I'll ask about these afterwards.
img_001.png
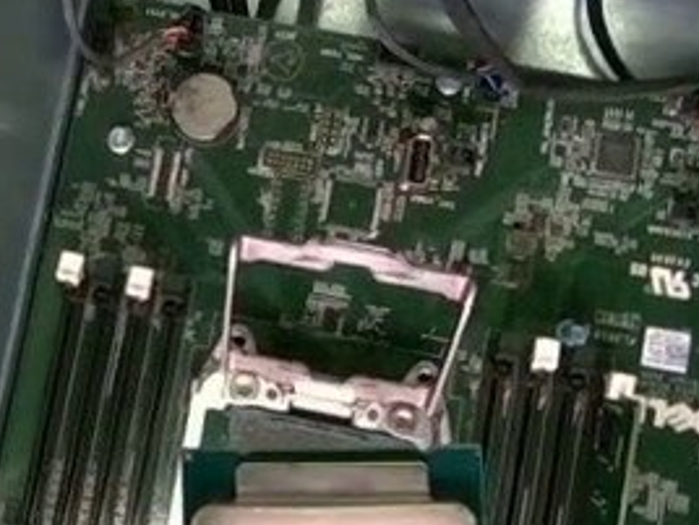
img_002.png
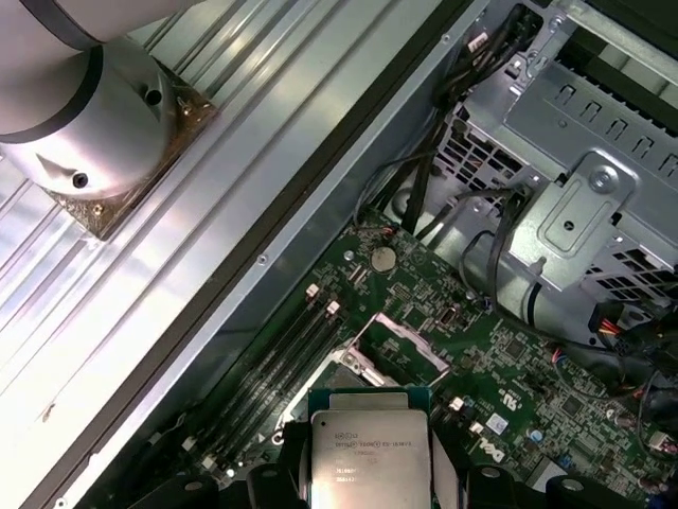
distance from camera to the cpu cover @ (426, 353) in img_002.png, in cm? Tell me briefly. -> 31.6 cm.
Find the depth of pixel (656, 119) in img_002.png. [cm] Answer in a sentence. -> It's 25.6 cm away.
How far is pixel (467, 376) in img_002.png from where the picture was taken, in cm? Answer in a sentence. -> I'd estimate 32.2 cm.
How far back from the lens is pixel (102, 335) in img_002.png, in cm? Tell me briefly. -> 36.4 cm from the camera.
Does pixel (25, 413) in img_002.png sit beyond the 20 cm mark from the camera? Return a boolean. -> true
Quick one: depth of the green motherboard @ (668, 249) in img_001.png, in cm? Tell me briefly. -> Maybe 31.3 cm.
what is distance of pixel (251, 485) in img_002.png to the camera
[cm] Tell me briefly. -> 10.1 cm or so.
